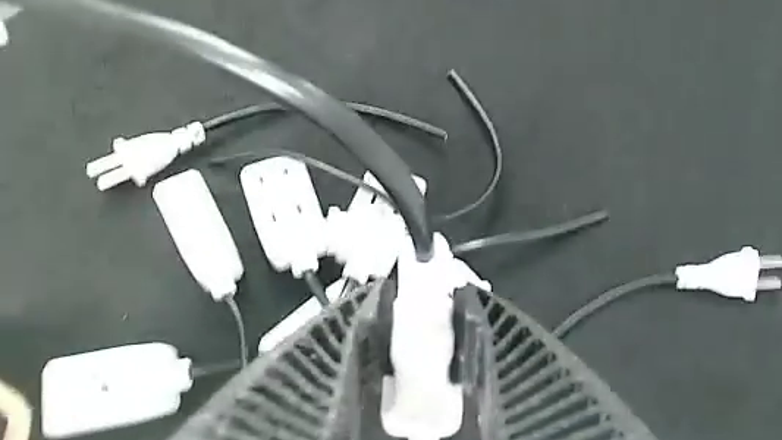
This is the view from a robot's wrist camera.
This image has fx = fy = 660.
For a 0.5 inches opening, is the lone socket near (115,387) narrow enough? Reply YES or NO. NO
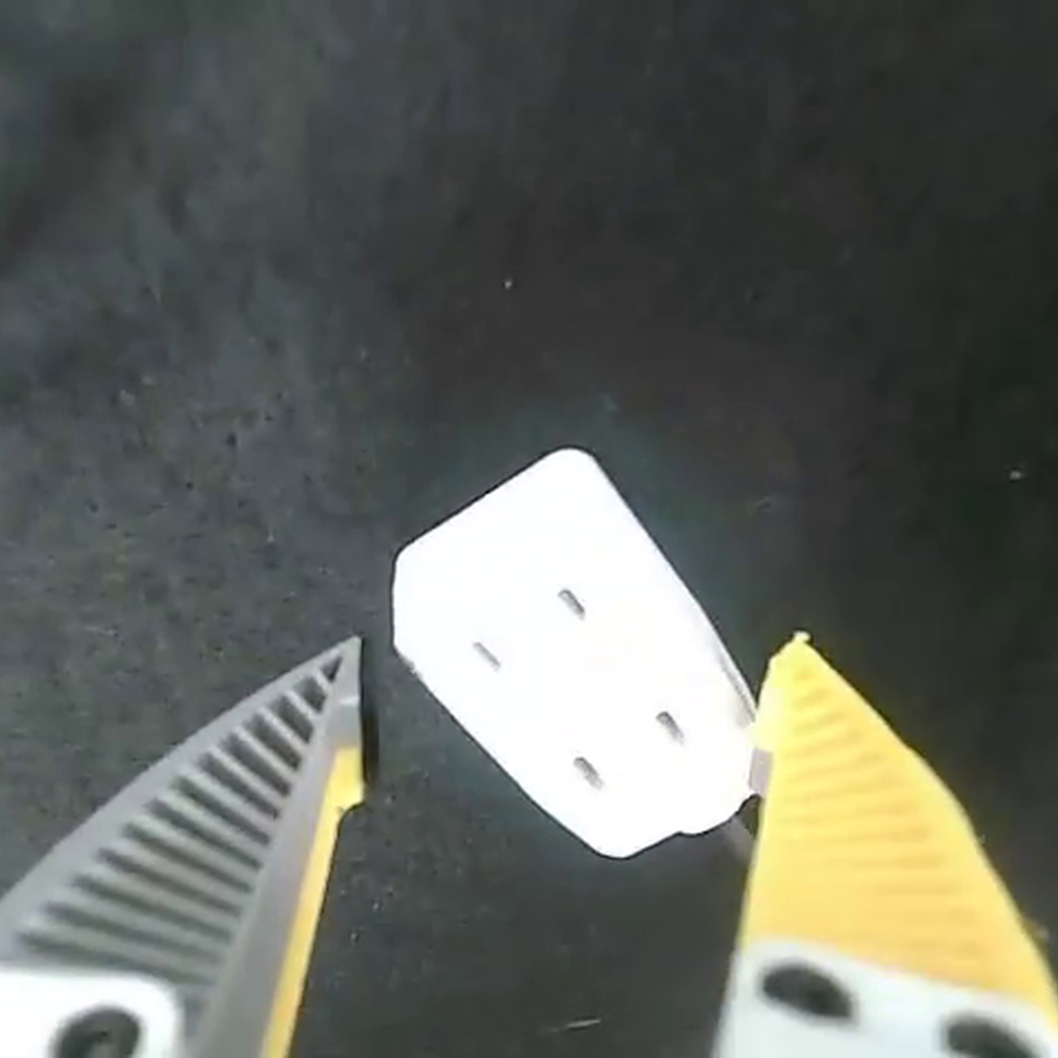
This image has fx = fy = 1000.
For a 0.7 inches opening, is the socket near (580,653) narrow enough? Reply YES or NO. NO
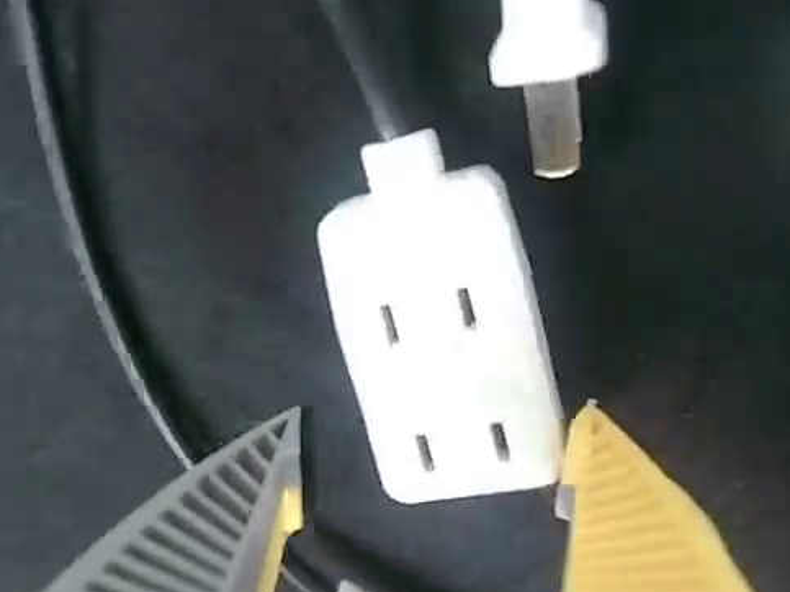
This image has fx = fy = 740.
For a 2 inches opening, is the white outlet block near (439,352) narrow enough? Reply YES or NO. YES
